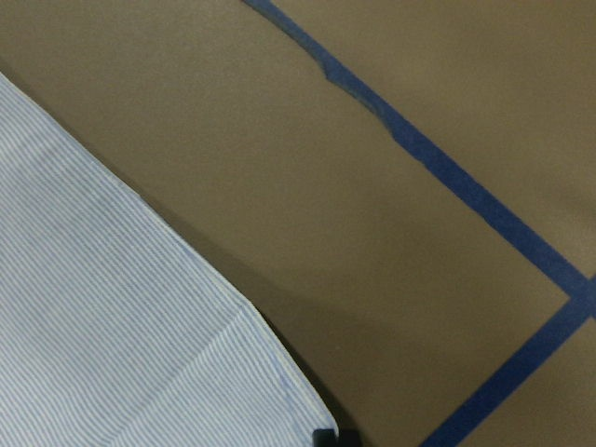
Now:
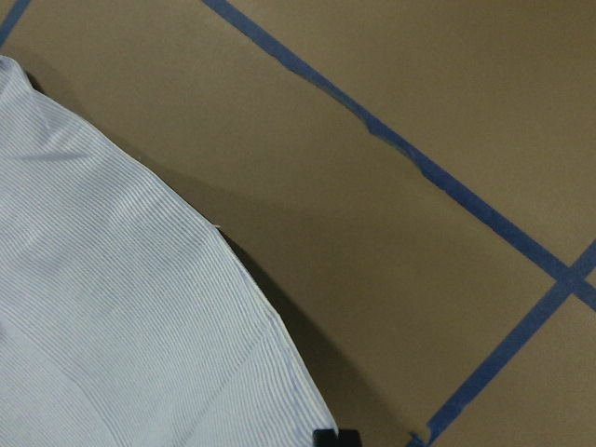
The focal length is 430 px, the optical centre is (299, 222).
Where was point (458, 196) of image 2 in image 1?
[439, 172]
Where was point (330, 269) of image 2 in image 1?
[261, 259]
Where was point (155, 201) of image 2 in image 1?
[48, 149]
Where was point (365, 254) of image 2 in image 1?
[309, 242]
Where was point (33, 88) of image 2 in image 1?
out of view
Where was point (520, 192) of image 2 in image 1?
[523, 171]
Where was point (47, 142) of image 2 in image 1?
out of view
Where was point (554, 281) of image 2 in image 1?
[564, 298]
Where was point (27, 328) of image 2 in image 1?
out of view
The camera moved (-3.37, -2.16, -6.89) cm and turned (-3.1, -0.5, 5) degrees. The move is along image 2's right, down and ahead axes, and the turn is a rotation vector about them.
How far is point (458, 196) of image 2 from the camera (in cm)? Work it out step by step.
In image 1: (439, 172)
Lens distortion: small
Corrected for the turn = (439, 172) rotated by (3.1, 0.5, -5) degrees = (438, 136)
Parallax in y = 136 - 196 = -60 px
Pixels from centre = 136 - 222 = -86 px
Depth = (focal length × move down - pixels from centre × move ahead) / parallax = (430 × (-2.16) - (-86) × (-6.89)) / (-60) = (-928.8 - 592.54) / (-60) = -1521.34 / (-60) = 25.4 cm
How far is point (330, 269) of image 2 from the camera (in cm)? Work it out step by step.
In image 1: (261, 259)
Lens distortion: small
Corrected for the turn = (261, 259) rotated by (3.1, 0.5, -5) degrees = (267, 239)
Parallax in x = 267 - 330 = -63 px
Pixels from centre = 267 - 299 = -32 px
Depth = (focal length × move right - pixels from centre × move ahead) / parallax = (430 × (-3.37) - (-32) × (-6.89)) / (-63) = (-1449.1 - 220.48) / (-63) = -1669.58 / (-63) = 26.5 cm
